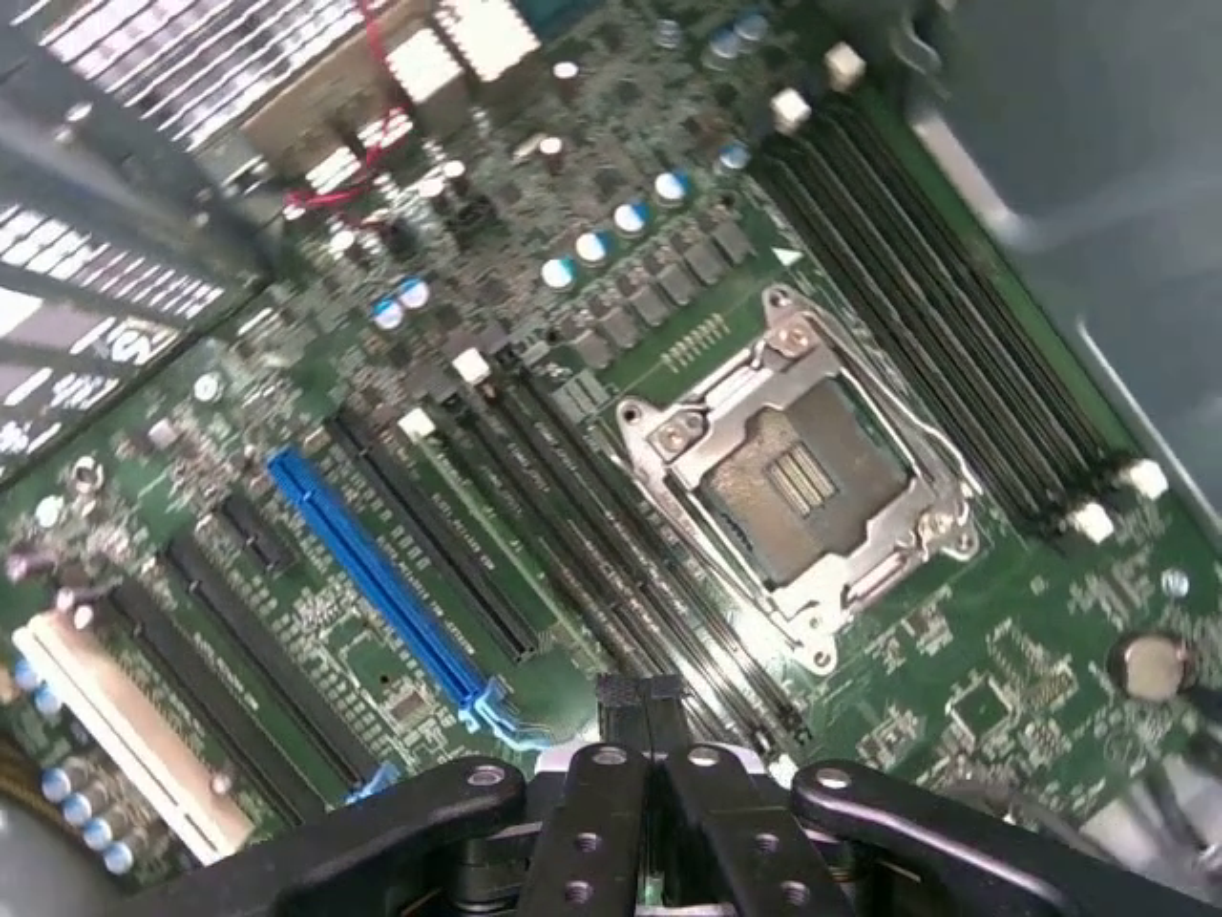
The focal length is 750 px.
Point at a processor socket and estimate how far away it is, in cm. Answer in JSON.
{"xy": [795, 469], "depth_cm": 22.6}
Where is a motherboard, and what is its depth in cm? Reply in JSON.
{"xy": [655, 377], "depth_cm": 22.6}
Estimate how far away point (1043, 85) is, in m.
0.183
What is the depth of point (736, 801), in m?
0.096
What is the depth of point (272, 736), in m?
0.225
